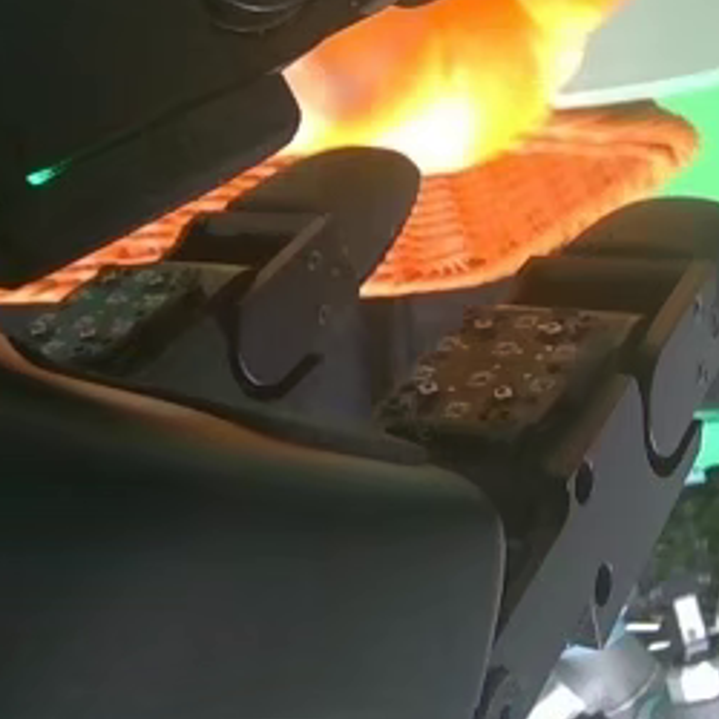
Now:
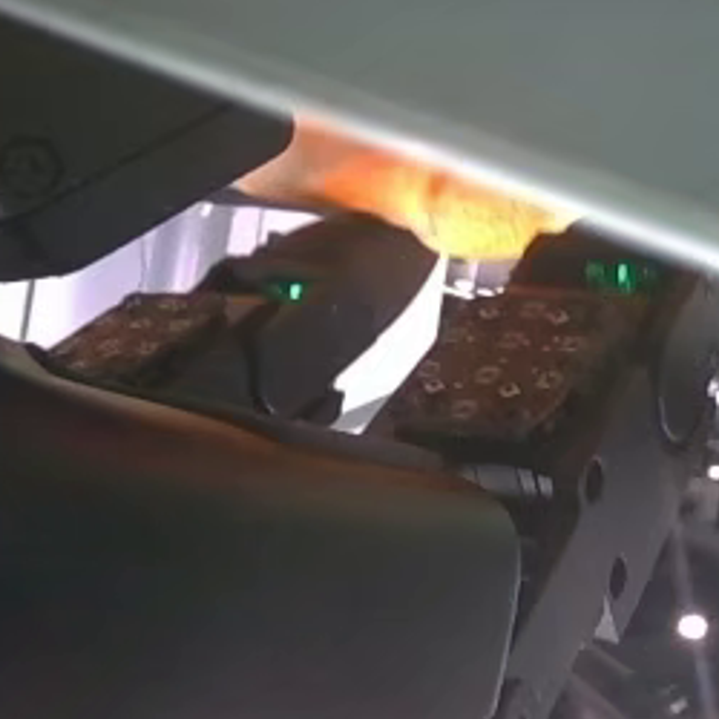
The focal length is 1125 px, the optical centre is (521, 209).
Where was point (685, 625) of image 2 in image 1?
out of view
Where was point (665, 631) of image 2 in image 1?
out of view
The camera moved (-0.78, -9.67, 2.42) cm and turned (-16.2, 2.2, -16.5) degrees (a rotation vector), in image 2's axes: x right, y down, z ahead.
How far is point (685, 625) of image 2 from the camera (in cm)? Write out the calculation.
Same point in image 1: out of view, so can't triangulate
Depth by eye: about 582.5 cm
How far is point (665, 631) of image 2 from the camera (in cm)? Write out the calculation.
Same point in image 1: out of view, so can't triangulate
Depth by eye: about 578.4 cm
